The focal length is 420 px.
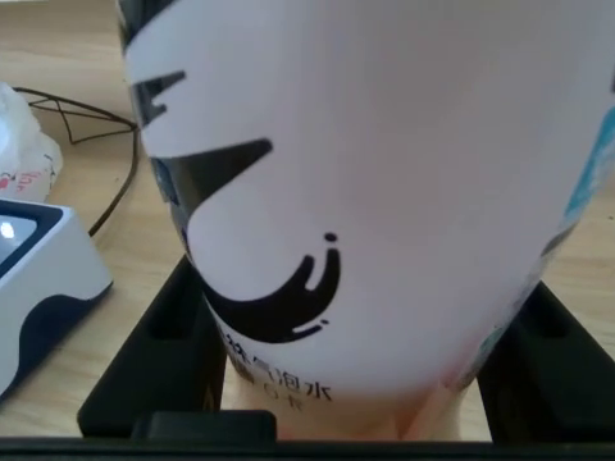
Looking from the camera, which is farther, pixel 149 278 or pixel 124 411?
pixel 149 278

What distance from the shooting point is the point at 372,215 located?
54 millimetres

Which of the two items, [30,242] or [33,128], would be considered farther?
[33,128]

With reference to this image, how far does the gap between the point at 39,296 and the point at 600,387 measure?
0.875 ft

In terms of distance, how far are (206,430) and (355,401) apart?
0.026 metres

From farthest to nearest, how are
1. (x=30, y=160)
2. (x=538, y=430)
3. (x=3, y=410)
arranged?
(x=30, y=160) > (x=3, y=410) > (x=538, y=430)

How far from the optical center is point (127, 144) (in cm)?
50.5

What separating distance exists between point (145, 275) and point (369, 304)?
0.910 feet

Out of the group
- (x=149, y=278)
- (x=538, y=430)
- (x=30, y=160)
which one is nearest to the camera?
(x=538, y=430)

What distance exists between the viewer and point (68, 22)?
1.653 feet

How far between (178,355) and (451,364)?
49mm

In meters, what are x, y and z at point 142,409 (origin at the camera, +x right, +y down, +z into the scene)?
(-0.027, 0.029, 0.069)

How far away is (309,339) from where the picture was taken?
0.220 feet

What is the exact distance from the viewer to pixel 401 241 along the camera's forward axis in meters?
0.056

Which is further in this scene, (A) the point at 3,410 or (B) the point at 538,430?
(A) the point at 3,410

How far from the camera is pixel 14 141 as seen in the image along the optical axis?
0.376 metres

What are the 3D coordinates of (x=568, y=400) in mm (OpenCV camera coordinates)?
(42, 27, 67)

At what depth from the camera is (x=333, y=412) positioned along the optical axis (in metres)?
0.077

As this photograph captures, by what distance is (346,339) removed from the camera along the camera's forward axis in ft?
0.216

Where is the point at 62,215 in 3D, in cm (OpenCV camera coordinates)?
(-14.9, -0.9, 25.7)

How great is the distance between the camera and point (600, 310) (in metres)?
0.243

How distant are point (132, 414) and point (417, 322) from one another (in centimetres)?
4.7

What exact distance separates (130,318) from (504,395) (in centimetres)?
24.8
